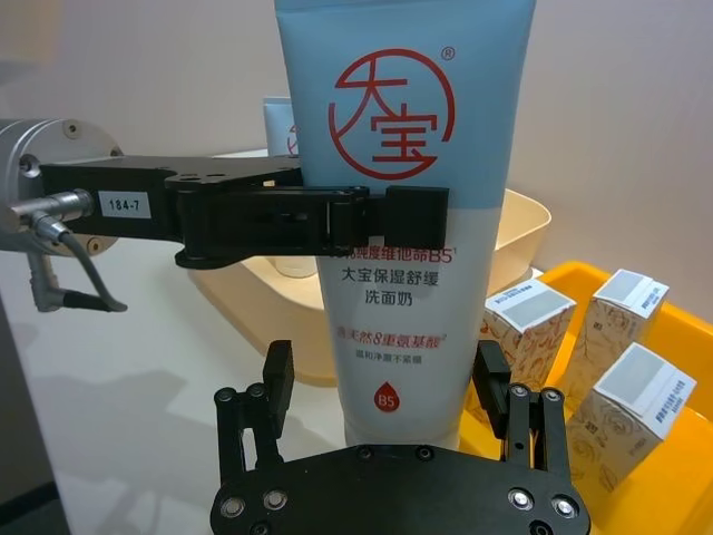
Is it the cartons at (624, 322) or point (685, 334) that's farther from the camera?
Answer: Point (685, 334)
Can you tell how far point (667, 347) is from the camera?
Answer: Around 353 mm
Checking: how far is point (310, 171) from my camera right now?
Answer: Around 136 mm
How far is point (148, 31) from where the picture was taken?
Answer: Around 616 mm
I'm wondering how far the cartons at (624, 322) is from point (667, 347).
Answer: Around 106 mm
